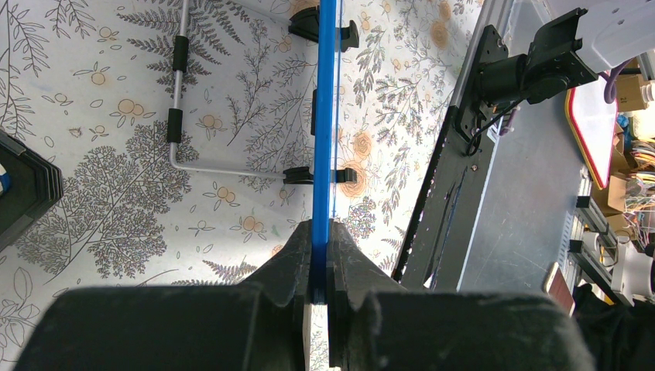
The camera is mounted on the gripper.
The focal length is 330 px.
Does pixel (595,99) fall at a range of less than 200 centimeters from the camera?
Yes.
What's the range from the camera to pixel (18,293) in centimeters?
20.9 centimeters.
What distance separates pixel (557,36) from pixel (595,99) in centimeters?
53.3 centimeters.
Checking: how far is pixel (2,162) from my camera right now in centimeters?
17.3 centimeters.
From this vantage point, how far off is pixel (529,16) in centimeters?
63.1 centimeters.
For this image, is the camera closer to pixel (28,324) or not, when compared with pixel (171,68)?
Yes.
